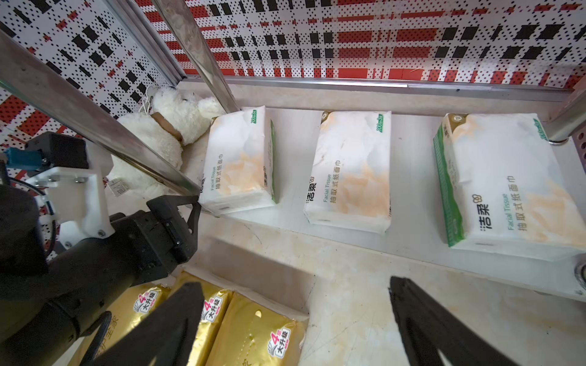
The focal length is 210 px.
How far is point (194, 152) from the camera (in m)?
0.460
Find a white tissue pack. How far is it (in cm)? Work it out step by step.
Location: (349, 192)
Edge pixels: (311, 171), (389, 172)
Apparent span = √((389 − 311)² + (172 − 171)²) = 78 px
Real span ≈ 8.4 cm
Distance = focal length × real span ÷ apparent span = 210 × 8.4 ÷ 78 = 22.6 cm
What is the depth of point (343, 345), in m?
0.260
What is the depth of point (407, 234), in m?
0.240
